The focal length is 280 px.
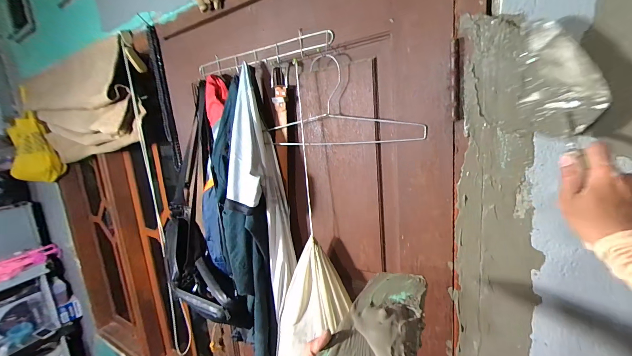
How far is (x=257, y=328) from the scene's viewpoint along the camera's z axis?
721mm

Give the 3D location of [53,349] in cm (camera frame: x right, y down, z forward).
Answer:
(-183.5, 119.5, 193.6)

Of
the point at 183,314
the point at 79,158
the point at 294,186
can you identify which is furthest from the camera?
the point at 79,158

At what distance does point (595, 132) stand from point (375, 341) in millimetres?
432

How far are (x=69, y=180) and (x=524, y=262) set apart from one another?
2.217 metres

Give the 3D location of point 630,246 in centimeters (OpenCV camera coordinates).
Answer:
(32.2, 7.0, 28.3)

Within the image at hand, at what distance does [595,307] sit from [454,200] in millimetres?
261

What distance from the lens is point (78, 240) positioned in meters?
1.682

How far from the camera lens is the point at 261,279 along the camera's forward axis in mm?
695

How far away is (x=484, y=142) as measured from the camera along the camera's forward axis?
0.479m

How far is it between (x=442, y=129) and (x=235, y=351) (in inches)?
40.05

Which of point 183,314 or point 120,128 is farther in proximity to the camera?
point 183,314

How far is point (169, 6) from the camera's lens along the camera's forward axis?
127.4cm

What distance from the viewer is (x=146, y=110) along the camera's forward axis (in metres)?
0.999

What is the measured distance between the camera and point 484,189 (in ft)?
1.619

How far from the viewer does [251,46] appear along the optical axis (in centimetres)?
68.8

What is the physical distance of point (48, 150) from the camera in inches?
56.13

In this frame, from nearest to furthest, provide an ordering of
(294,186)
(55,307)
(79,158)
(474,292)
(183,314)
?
(474,292) < (294,186) < (183,314) < (79,158) < (55,307)

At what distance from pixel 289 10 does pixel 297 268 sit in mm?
595

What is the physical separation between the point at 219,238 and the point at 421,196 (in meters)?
0.580

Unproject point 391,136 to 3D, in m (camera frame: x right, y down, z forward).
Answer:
(0.156, -0.086, 0.569)

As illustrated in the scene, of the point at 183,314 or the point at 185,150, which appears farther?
the point at 183,314

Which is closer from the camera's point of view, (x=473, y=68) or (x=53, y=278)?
(x=473, y=68)
